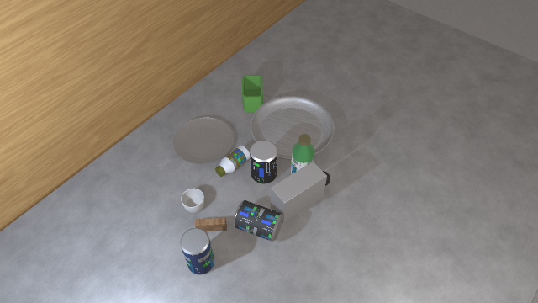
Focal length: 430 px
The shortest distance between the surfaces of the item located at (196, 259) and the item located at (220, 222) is 5 centimetres.
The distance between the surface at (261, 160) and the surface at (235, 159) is 11 centimetres.
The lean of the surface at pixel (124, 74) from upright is 0 degrees.
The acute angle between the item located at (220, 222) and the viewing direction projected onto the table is 86 degrees.
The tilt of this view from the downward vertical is 38 degrees.
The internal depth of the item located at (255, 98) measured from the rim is 6 centimetres.
